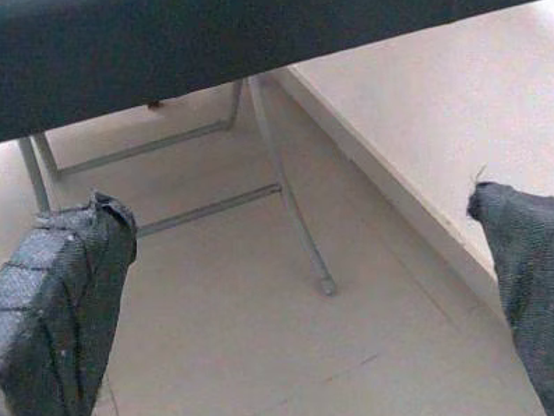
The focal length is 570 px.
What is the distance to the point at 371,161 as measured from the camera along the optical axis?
116.0cm

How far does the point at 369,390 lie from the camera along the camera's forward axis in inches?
35.72

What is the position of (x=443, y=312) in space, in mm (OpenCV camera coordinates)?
(283, 176, 991)

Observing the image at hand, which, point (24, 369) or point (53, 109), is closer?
point (24, 369)

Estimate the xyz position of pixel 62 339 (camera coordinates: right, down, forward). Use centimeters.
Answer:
(-2.7, 1.7, 7.3)

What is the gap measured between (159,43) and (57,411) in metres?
0.36

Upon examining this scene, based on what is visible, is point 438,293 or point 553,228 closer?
point 553,228

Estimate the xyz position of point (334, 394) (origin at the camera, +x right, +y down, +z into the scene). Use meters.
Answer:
(0.088, 0.285, 0.904)

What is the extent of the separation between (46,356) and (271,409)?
2.855 feet

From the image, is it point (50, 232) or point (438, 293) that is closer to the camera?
point (50, 232)

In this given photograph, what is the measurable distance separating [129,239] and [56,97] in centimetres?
34.6

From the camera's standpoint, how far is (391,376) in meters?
0.92

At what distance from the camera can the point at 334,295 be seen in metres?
1.03

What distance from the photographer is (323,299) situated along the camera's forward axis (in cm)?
101.9

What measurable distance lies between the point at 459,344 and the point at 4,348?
0.97 meters

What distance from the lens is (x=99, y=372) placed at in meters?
0.09

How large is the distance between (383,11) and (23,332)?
0.44 m

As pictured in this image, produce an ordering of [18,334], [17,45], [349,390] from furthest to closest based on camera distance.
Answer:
1. [349,390]
2. [17,45]
3. [18,334]

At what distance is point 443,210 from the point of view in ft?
3.30

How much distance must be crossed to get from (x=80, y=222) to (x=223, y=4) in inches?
13.91

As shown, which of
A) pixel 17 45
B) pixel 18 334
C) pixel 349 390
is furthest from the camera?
pixel 349 390

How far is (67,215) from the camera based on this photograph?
0.286ft

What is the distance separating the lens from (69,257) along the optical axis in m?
0.08
